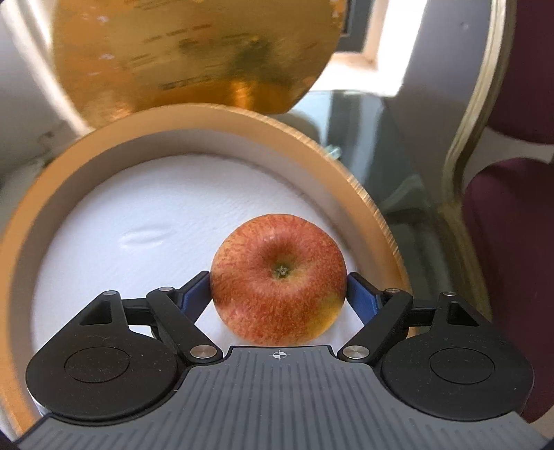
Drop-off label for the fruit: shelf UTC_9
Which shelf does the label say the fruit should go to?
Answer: The label says the fruit should go to shelf UTC_9.
How far away does the spot at pixel (75,278) sit from the point where this was shot? Reply in plain English.
Answer: It's roughly 193 millimetres from the lens.
Is the gap between the camera and the spot at pixel (314,276) smaller than 80 millimetres? (yes/no)
Answer: No.
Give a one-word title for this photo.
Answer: Apple
What depth would a depth sensor at the camera report for the apple located at (279,280)? Reply in plain English.
Answer: Roughly 120 millimetres from the viewpoint.
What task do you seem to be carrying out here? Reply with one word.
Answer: Grasping
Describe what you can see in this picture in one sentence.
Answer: A black gripper has its two round-padded fingers on either side of a red and yellow apple, above a round white surface with a tan rim.
